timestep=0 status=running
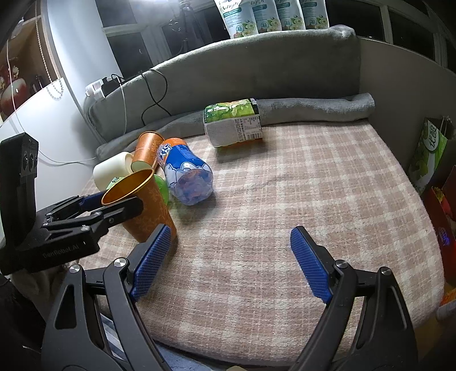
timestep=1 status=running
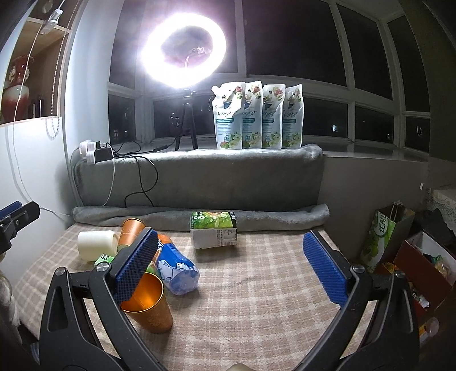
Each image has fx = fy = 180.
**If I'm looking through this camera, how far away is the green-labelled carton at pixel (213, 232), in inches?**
approx. 13.5 inches

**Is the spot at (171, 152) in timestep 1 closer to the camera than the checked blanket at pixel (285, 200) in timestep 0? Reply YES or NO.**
NO

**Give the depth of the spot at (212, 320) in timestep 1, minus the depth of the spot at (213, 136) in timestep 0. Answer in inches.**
-3.6 inches

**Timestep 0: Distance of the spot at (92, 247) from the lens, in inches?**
approx. 3.4 inches

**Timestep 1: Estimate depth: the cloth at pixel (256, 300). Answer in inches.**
approx. 9.3 inches

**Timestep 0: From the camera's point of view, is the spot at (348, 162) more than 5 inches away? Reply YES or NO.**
YES

